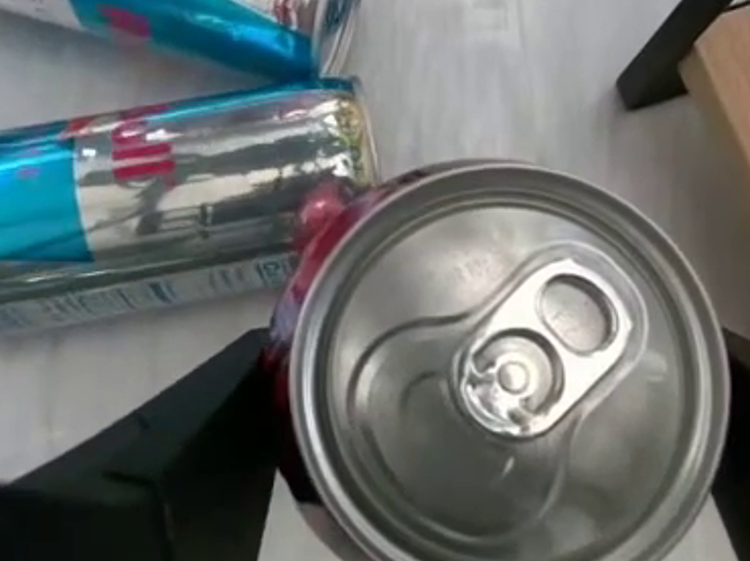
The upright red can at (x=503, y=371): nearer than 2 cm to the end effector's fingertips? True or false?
false
